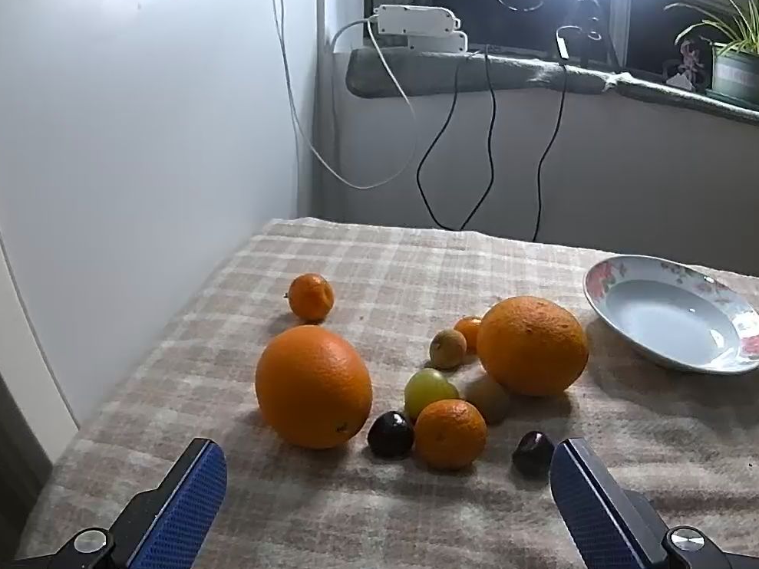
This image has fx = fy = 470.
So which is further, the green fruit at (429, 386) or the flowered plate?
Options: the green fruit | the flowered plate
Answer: the flowered plate
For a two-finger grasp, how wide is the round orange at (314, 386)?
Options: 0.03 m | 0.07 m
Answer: 0.07 m
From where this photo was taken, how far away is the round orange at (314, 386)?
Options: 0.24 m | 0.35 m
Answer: 0.24 m
